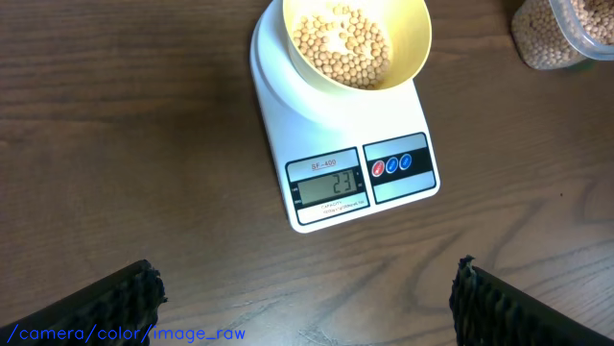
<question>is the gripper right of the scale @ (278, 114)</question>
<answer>Yes.</answer>
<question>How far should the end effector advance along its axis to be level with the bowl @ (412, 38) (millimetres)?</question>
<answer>211 millimetres.</answer>
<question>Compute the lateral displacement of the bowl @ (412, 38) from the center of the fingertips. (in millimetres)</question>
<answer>Right by 86 millimetres.</answer>
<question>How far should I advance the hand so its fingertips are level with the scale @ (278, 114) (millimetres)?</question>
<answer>192 millimetres.</answer>
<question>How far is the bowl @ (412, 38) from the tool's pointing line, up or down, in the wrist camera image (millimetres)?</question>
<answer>Up by 59 millimetres.</answer>
